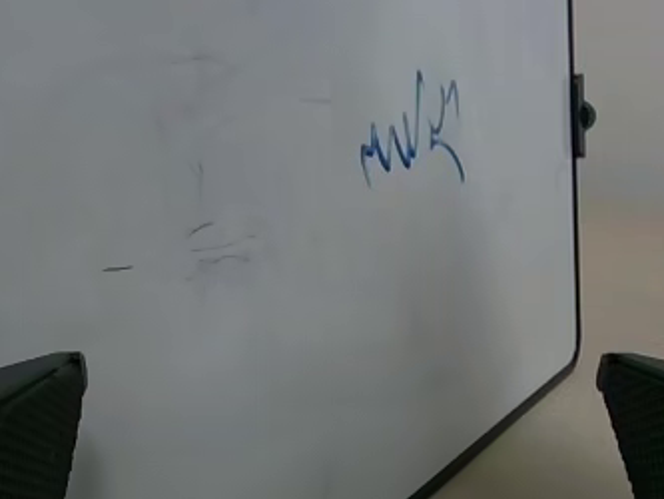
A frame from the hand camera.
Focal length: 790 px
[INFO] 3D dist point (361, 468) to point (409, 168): 7.6 centimetres.
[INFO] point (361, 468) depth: 19.0 centimetres.
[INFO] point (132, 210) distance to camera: 12.9 centimetres.
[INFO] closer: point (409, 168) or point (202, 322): Point (202, 322).
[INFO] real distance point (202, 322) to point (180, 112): 3.8 centimetres.
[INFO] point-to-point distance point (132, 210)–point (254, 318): 3.7 centimetres.
